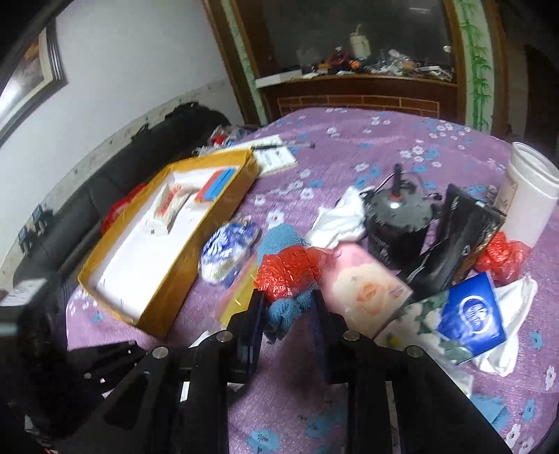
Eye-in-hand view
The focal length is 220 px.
1. Camera-to-pixel (181, 242) range in mm? Just the number.
282
2. Please report the distance between the lens and pixel (301, 99). I need it in mm. Just the number.
1091
3. Distance from pixel (158, 140) to pixel (263, 272) in mm? Just the number.
1326
4. Which is farther away in this picture, pixel (298, 249) or pixel (345, 170)?
pixel (345, 170)
5. how much further is pixel (158, 140) than pixel (302, 422) from the cam
I need it in mm. Just the number.
915
6. For this image, determine the depth of pixel (263, 272). I need it in mm. Just the number.
120
7. Work out how far pixel (301, 99) is from pixel (298, 249). I need it in mm. Just the number.
1295
